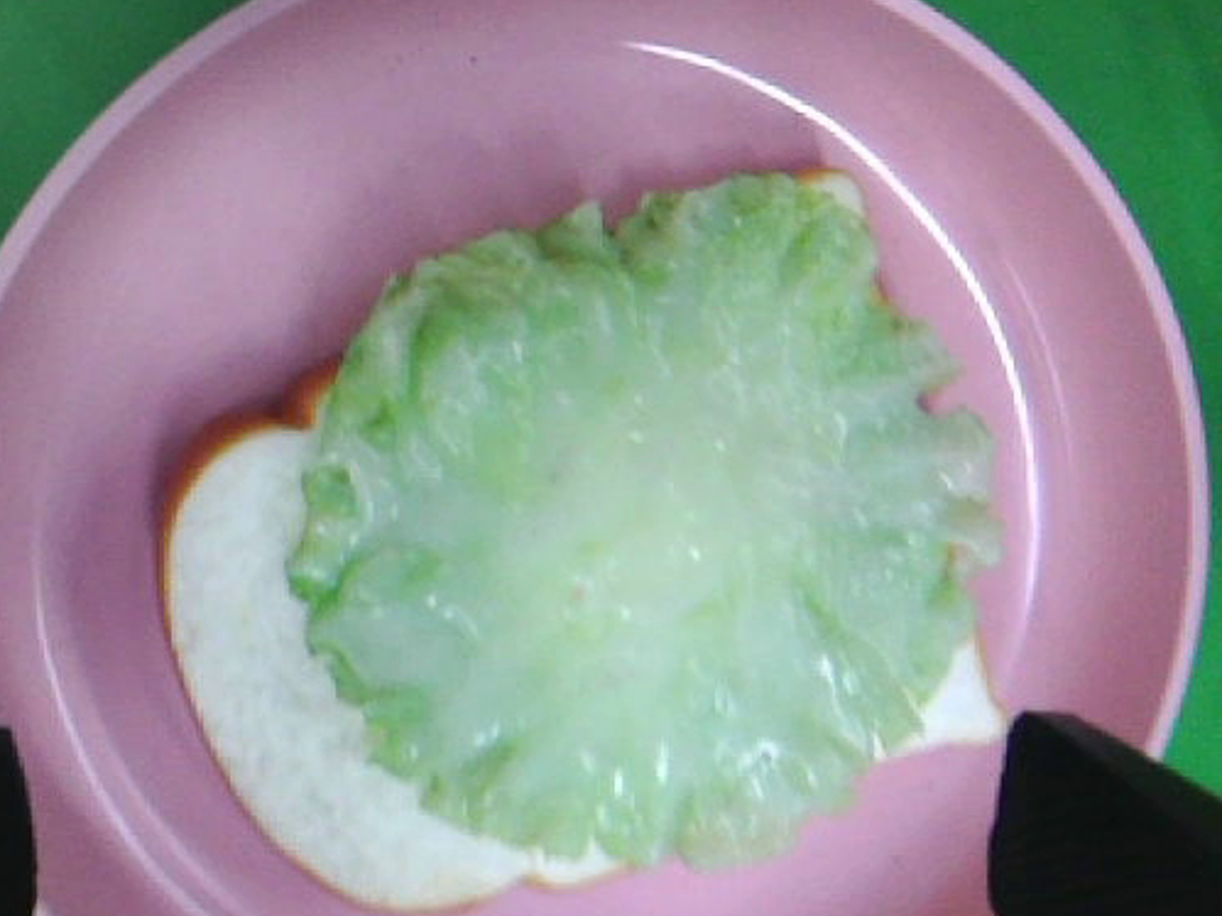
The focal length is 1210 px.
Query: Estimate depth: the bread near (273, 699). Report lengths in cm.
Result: 19.4 cm
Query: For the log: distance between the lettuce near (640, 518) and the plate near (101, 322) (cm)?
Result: 9.0 cm
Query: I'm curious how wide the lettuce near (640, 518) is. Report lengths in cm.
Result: 11.4 cm
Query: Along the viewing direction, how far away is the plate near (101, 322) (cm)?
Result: 18.9 cm
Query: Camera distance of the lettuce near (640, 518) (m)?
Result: 0.195 m
